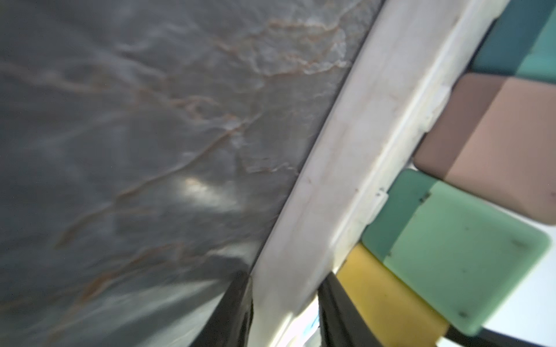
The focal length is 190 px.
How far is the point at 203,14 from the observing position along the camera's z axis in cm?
3.9

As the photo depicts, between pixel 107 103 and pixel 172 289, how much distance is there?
61mm

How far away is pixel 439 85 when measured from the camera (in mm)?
72

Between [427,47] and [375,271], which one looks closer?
[427,47]

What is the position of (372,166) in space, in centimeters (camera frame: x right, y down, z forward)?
(3.2, -0.2, 6.9)

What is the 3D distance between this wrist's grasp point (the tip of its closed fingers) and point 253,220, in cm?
3.6

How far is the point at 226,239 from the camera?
76 mm

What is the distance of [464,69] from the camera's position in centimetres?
8.3

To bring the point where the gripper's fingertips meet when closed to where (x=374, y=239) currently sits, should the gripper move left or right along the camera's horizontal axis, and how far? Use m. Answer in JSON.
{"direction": "right", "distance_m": 0.046}

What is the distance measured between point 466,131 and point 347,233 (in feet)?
0.209

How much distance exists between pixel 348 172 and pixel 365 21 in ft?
0.169

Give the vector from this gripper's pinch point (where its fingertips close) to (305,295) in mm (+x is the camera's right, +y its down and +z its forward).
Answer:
(10, -3, -15)

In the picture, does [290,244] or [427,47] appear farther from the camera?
[290,244]

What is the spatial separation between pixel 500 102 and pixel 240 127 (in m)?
0.099

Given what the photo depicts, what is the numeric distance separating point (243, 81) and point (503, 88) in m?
0.099

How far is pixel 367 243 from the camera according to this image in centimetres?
9.8

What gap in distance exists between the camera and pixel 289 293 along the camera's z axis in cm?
8.3

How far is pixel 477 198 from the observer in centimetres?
7.9

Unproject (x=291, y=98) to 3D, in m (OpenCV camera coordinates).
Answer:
(0.004, -0.023, 0.064)

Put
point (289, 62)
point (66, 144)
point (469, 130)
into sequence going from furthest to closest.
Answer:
point (469, 130), point (289, 62), point (66, 144)

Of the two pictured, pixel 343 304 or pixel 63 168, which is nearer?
pixel 63 168

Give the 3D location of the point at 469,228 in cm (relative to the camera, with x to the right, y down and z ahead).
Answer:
(7.4, 2.1, 7.6)

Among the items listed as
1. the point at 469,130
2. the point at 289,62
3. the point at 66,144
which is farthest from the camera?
the point at 469,130

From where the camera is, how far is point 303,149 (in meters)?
0.082

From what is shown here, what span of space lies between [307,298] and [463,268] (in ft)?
0.203

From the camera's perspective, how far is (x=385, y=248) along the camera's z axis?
93 mm
